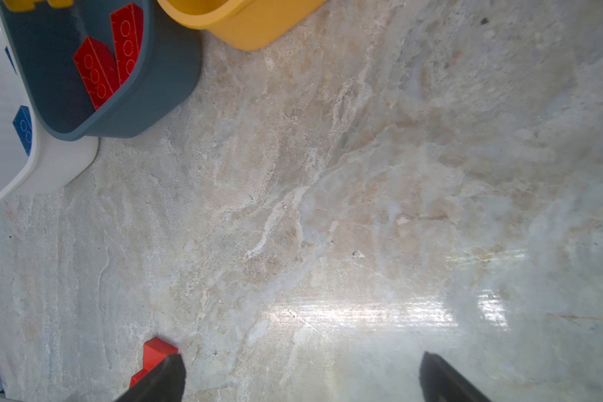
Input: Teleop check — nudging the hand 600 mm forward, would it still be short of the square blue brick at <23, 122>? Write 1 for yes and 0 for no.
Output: 0
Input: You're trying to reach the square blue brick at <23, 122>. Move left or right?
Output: Left.
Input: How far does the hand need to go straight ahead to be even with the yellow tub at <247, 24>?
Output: Approximately 15.0 cm.
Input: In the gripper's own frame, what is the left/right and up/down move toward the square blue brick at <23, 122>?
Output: Left by 34.4 cm; up by 5.4 cm.
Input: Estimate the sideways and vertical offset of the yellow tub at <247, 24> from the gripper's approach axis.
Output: Left by 3.5 cm; up by 12.5 cm.
